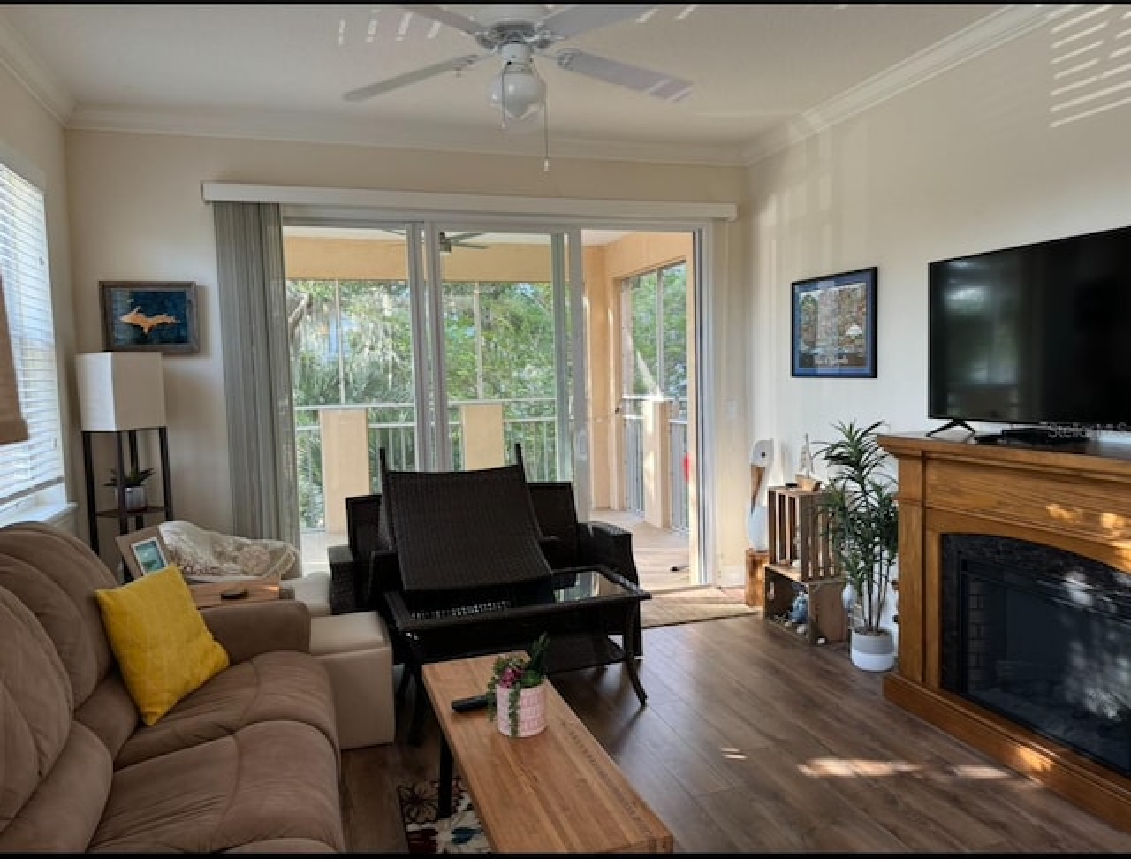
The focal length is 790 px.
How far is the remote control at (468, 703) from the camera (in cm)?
232.4
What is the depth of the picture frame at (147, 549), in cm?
319.3
